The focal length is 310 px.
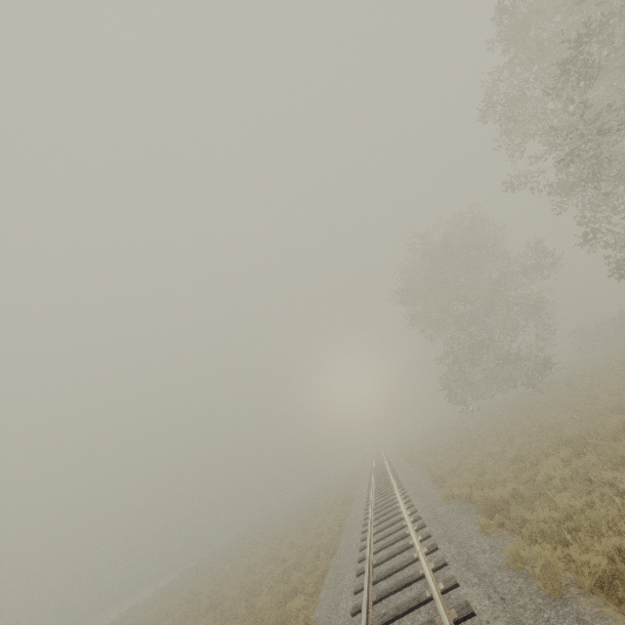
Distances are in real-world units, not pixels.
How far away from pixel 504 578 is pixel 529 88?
56.7 feet

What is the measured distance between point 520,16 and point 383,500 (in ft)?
73.1

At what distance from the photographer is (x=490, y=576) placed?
623 cm

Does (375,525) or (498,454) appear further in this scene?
(498,454)

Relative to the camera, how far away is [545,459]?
1134cm

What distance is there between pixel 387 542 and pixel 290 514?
30.9 m

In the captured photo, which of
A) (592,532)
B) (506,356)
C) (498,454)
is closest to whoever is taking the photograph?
(592,532)

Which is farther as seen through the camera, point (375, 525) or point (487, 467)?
point (487, 467)

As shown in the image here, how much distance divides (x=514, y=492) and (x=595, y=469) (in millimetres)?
2506

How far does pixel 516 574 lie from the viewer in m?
5.89

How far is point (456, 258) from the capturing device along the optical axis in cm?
2614

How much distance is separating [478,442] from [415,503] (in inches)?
394

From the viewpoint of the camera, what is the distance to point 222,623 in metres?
11.8

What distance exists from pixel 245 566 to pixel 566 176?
28.5 m

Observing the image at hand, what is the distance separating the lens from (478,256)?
92.8ft

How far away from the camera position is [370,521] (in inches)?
521

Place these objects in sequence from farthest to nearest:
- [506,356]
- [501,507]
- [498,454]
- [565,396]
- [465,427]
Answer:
[465,427]
[506,356]
[565,396]
[498,454]
[501,507]

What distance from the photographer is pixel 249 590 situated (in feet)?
47.9

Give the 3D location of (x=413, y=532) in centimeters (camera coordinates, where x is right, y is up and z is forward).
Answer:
(306, -666, 945)

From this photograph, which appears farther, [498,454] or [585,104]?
[498,454]

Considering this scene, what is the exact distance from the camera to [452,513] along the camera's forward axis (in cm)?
1056

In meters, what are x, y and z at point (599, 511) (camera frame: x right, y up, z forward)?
(5.79, -4.01, 6.31)
